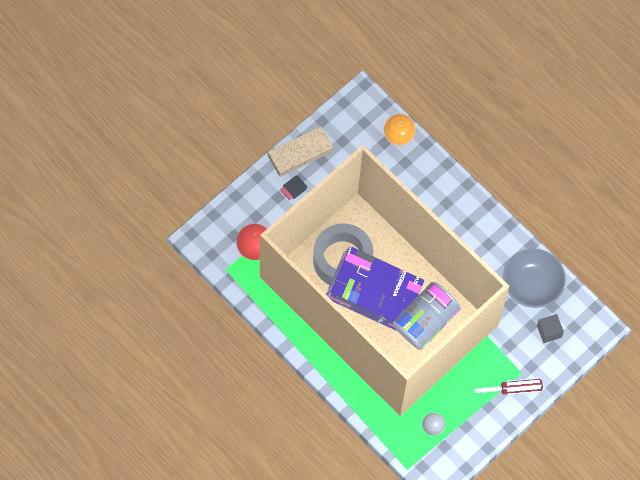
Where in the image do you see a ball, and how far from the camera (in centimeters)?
[433,424], 494.8 centimeters

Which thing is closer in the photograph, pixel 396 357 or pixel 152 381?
pixel 396 357

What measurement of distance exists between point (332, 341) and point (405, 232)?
0.26 m

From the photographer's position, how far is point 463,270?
4.97 metres

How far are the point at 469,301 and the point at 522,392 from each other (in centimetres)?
20.5

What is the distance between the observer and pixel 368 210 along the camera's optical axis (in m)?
5.14

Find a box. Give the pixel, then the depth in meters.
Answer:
(372, 287), 4.972 meters

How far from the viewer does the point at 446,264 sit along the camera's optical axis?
5028 mm

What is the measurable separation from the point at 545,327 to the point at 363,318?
0.34 meters

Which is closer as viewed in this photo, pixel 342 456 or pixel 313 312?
pixel 313 312

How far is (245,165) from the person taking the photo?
5877mm

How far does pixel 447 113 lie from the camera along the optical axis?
19.470 ft

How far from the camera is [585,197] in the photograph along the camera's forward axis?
19.268ft

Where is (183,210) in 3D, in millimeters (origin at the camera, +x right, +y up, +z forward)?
(-296, 64, 5835)

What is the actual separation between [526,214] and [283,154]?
2.884 ft

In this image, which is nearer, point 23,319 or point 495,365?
point 495,365

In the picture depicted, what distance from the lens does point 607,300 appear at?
5790 mm

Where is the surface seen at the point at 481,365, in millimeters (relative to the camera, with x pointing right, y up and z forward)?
(302, -235, 5035)

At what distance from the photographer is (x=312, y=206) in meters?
4.97
